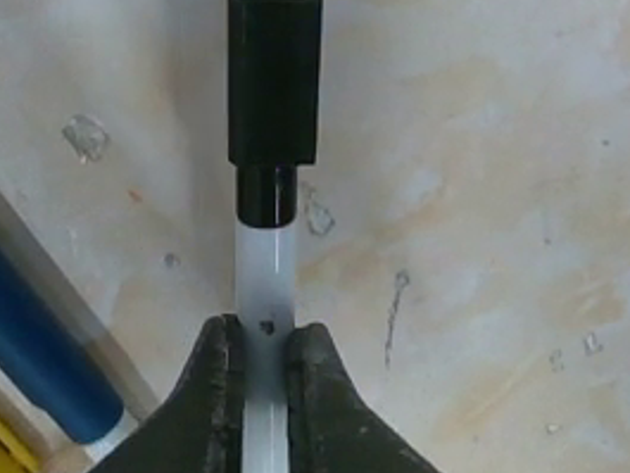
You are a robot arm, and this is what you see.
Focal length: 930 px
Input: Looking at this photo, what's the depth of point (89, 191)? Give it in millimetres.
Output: 148 millimetres
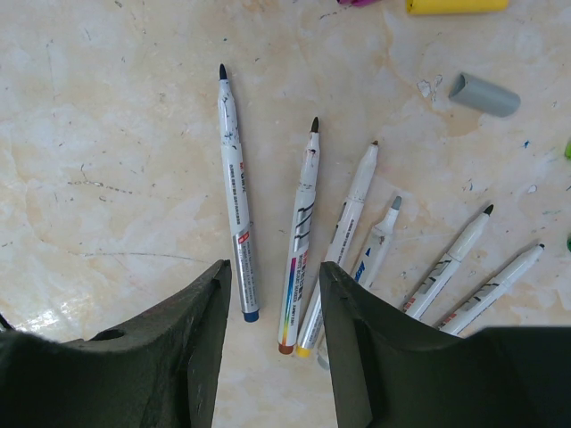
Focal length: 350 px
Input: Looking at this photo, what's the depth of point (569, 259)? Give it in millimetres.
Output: 204 millimetres
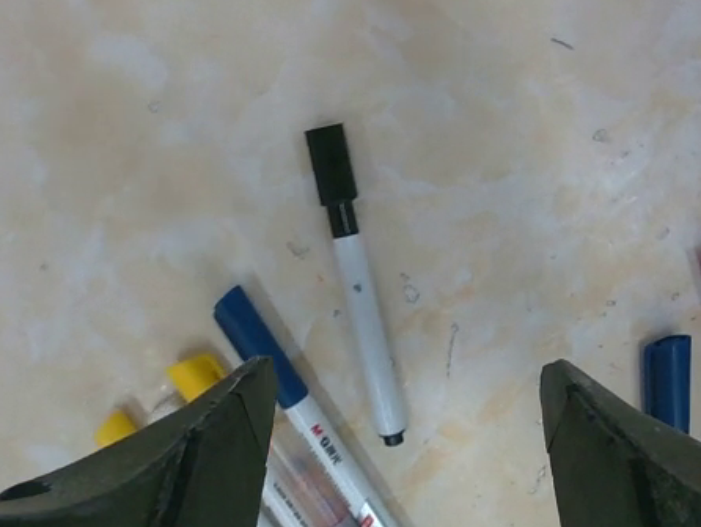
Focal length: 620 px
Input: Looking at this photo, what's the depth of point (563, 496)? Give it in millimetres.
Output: 125 millimetres
